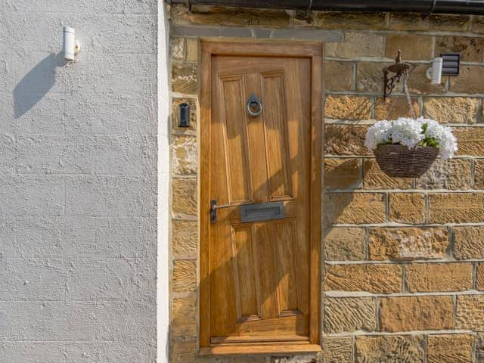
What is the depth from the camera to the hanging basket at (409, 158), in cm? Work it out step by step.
Opposite edges: (373, 153), (437, 156)
True size across the line of sight ~ 36.2 cm
Size in pixels = sqrt((437 - 373)**2 + (156 - 153)**2) = 64 px
Focal length ~ 330 px
Depth = focal length * true size / size in pixels = 330 * 36.2 / 64 = 186.7 cm
